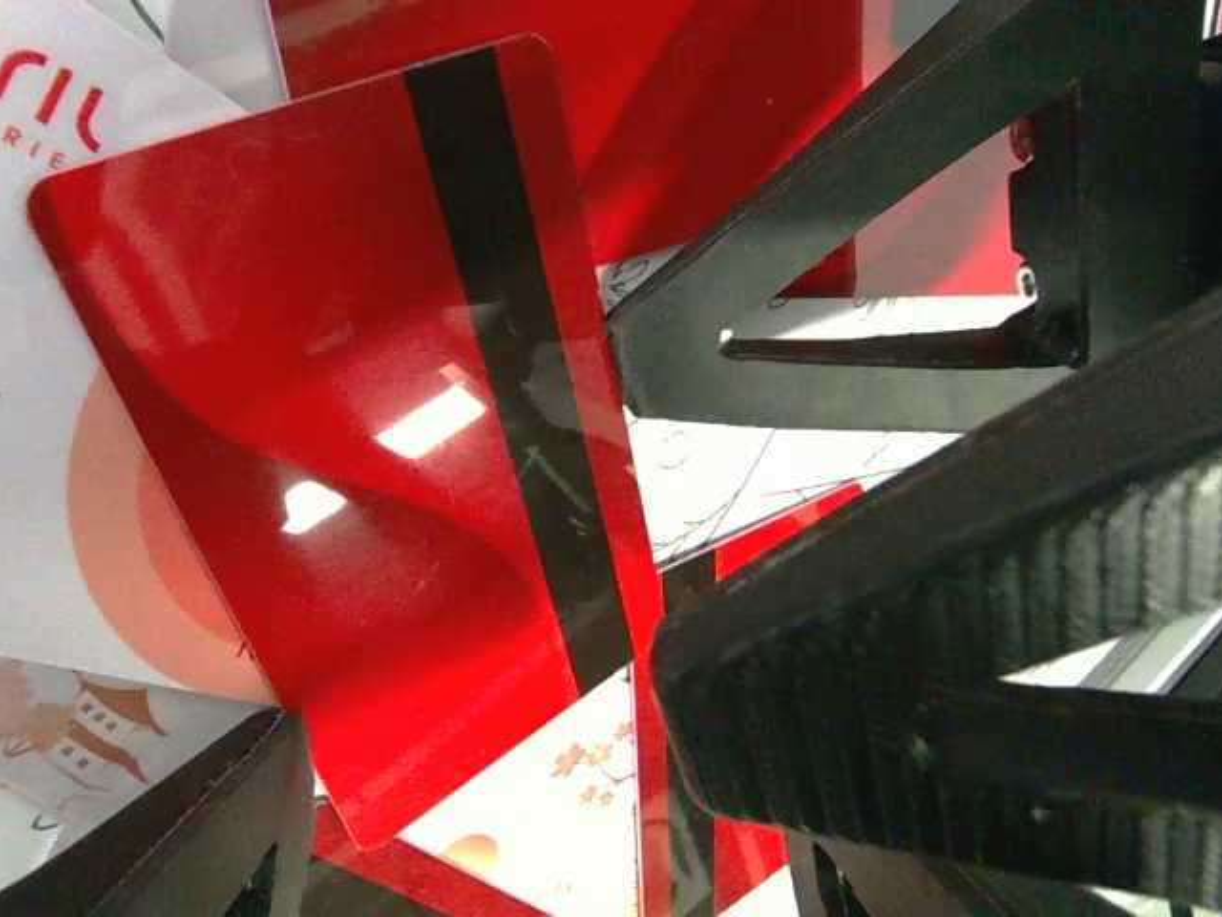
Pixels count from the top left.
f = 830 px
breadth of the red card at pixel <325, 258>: 55 millimeters.
